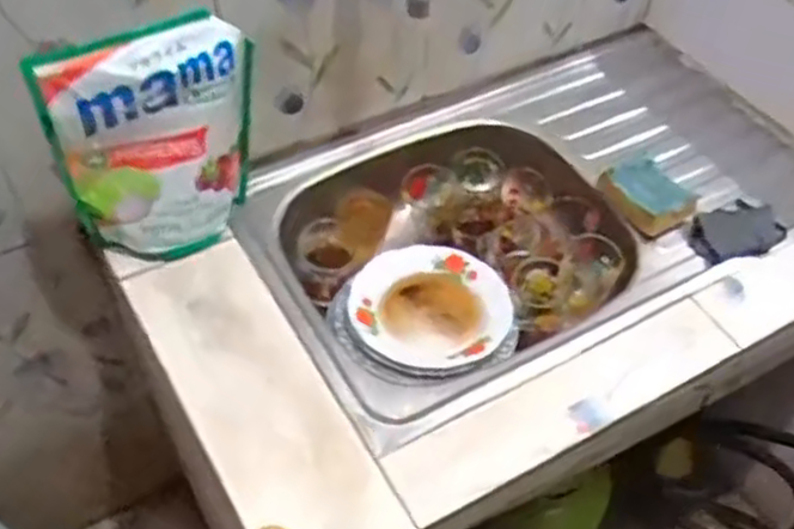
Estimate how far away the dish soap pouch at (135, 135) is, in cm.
83.2
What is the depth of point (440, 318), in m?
0.939
